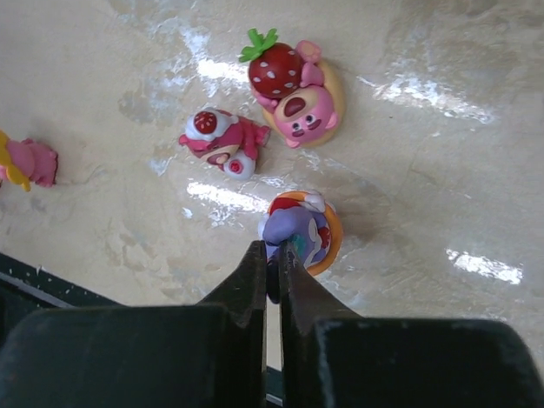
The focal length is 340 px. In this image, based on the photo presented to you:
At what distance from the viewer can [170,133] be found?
276 millimetres

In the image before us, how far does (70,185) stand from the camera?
1.075 feet

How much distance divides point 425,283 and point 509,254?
5.2cm

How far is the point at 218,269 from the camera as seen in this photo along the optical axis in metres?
0.279

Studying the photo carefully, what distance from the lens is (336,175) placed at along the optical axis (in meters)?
0.232

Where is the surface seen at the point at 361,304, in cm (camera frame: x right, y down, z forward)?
(6.3, 7.1, 23.9)

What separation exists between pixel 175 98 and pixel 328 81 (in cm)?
12.8

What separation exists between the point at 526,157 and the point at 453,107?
49 mm

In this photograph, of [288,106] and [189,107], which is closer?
[288,106]

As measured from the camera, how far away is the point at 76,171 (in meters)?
0.322

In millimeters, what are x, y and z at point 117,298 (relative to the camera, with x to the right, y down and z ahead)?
(-148, 91, 327)

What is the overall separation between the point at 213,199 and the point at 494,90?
20.0 cm

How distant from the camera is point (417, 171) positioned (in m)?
0.213

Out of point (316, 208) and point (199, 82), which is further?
point (199, 82)

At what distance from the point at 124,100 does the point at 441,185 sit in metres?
0.254

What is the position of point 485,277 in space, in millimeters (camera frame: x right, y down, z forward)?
(132, 46, 207)

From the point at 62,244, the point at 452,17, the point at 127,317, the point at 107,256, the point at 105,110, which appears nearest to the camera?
the point at 127,317

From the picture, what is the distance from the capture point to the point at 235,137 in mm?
212

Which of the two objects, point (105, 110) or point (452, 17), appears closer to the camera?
point (452, 17)

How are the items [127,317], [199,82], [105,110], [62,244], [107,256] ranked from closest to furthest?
[127,317]
[199,82]
[105,110]
[107,256]
[62,244]

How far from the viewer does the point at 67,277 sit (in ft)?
1.146

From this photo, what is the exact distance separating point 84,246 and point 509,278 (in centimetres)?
35.2

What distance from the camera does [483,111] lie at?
0.195 m
